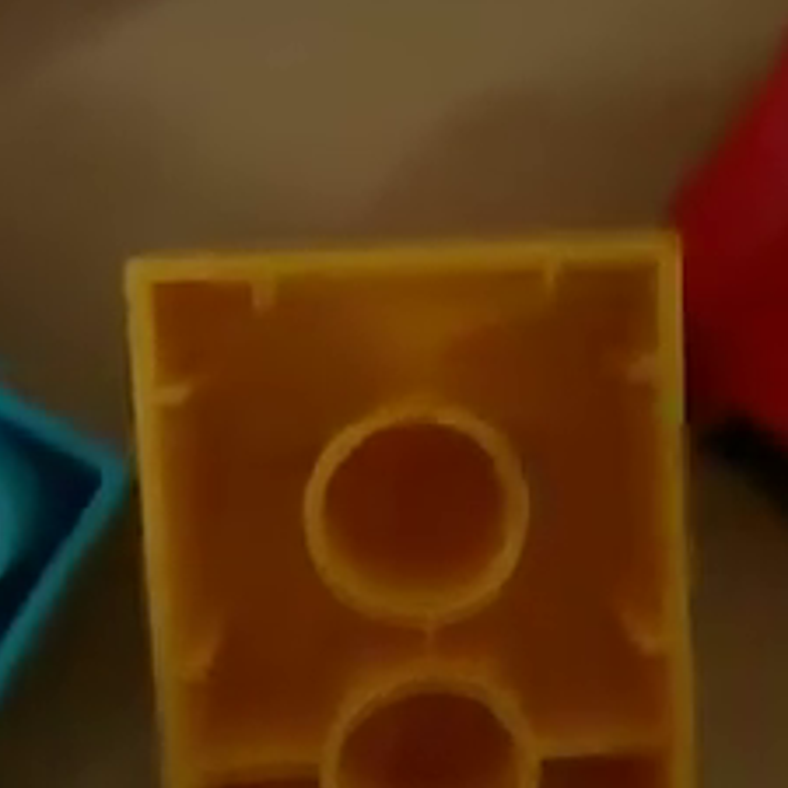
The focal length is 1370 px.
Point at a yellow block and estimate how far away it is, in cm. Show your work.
Pixel: (418, 478)
Opposite edges: (167, 766), (692, 741)
Size in the image = √((692 - 167)² + (766 - 741)²) = 526 px
Actual size ≈ 3.2 cm
Depth = focal length · actual size / size in the image = 1370 · 3.2 / 526 = 8.3 cm
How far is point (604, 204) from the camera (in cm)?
10.3
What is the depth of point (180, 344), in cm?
8.2
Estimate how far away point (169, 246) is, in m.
0.102
